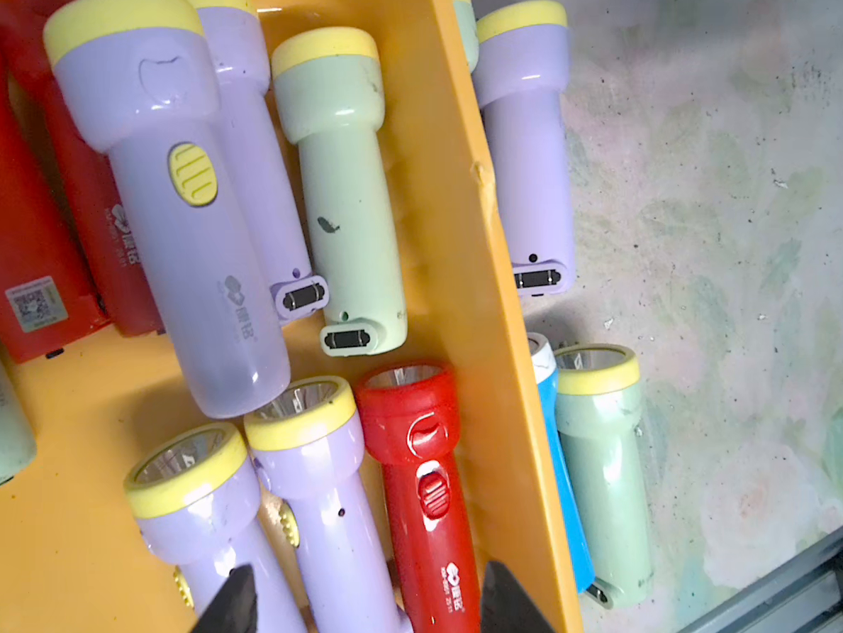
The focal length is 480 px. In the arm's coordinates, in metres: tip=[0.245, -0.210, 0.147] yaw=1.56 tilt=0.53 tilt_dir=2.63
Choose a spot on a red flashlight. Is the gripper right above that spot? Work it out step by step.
Red flashlight: at (405, 398)
Going straight down, the gripper lands at: (306, 442)
Offset right in the image ≈ 0.041 m
Offset up in the image ≈ 0.012 m
Image right, in the arm's axes = (cos(yaw), sin(yaw)) = (cos(1.56), sin(1.56)) = (0.011, 1.000)
Image up, in the arm's axes = (-sin(yaw), cos(yaw)) = (-1.000, 0.011)
Move = offset right · image right + offset up · image up = 0.041 · (0.011, 1.000) + 0.012 · (-1.000, 0.011) = (-0.012, 0.041) m
New position = tip + move = (0.245, -0.210) + (-0.012, 0.041) = (0.233, -0.169) m
Distance to move = √((-0.012)² + 0.041²) = 0.043 m
Lined up (within 0.02 m)? 0.043 ≥ 0.02, so no
